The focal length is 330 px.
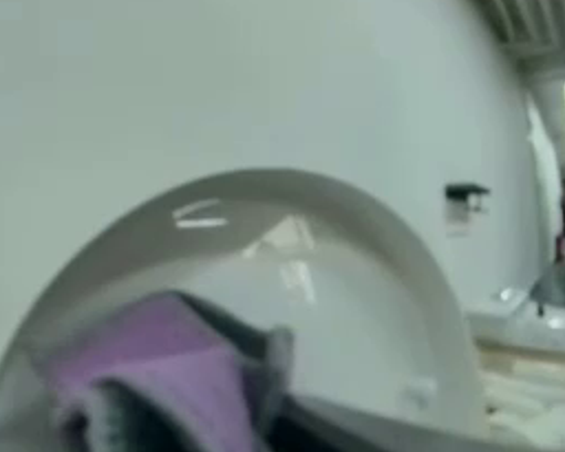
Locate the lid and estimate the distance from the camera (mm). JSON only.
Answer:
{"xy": [354, 294], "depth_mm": 240}

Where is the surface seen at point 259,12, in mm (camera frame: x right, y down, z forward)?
(-36, -416, 581)

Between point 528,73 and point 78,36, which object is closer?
point 78,36

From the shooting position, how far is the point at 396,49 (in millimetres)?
966

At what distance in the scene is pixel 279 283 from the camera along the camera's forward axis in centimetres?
20.5

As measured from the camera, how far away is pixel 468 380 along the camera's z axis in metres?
0.254

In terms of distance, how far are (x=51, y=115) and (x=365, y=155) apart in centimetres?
64.7

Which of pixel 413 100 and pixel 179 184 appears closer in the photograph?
pixel 179 184

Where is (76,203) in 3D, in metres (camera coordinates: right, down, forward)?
(-0.246, -0.028, 0.351)

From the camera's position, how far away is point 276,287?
0.668 ft

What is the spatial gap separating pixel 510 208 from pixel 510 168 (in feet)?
0.972

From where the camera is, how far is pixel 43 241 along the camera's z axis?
323 mm

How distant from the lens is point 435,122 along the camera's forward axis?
3.670 ft

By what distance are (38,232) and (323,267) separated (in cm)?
32.0

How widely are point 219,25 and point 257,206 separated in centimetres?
47.0

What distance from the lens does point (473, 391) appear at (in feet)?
0.827

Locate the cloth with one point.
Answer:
(177, 448)

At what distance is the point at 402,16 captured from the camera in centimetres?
104.8

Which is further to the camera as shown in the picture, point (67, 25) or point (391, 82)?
point (391, 82)
